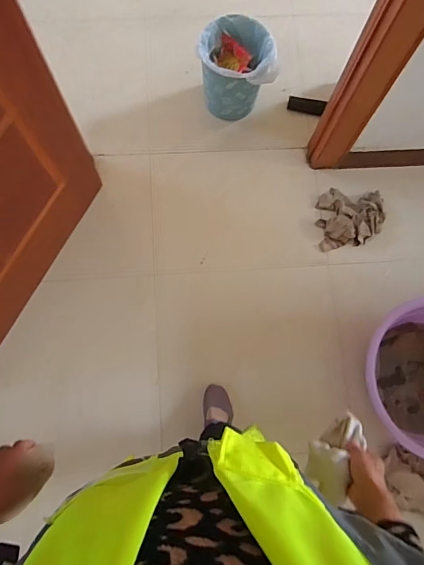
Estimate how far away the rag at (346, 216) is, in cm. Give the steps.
Endpoints: (316, 221), (384, 220)
Physical span: about 23.9 cm
Apparent span = sqrt((384 - 316)^2 + (221 - 220)^2) = 68 px
Focal length: about 410 px
Depth = focal length * physical span / apparent span = 410 * 23.9 / 68 = 144.1 cm
